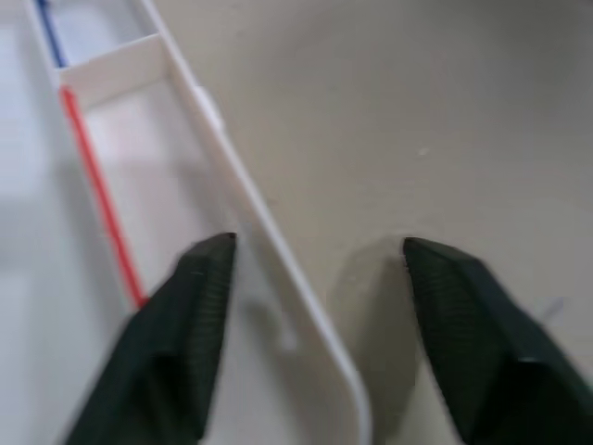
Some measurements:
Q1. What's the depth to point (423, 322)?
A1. 8.7 centimeters.

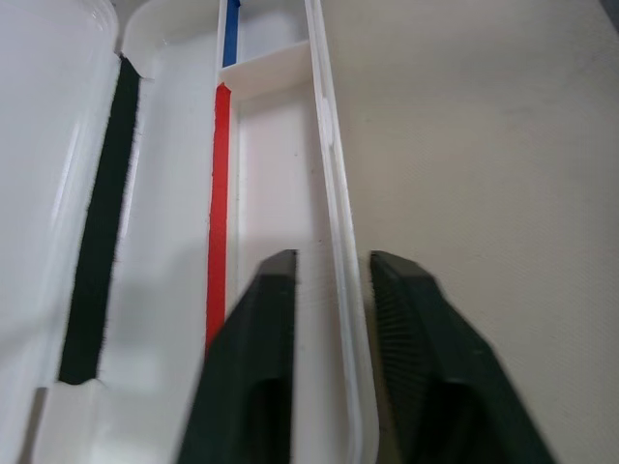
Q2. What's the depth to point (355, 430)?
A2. 8.0 centimeters.

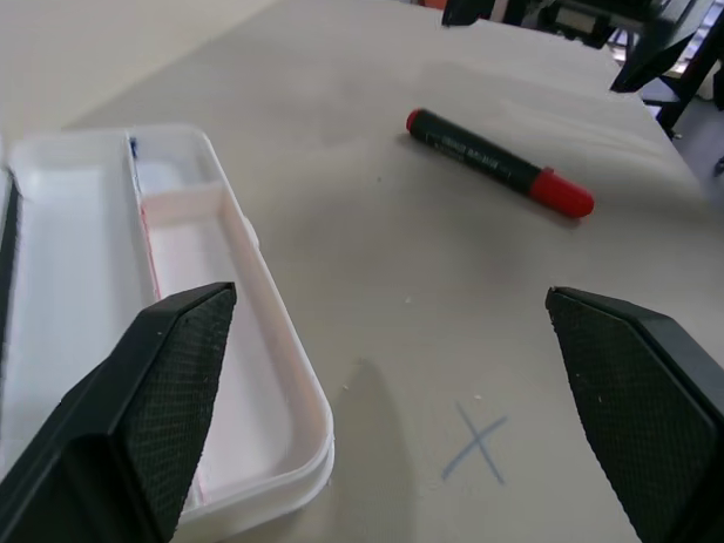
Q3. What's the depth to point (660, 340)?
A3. 6.9 centimeters.

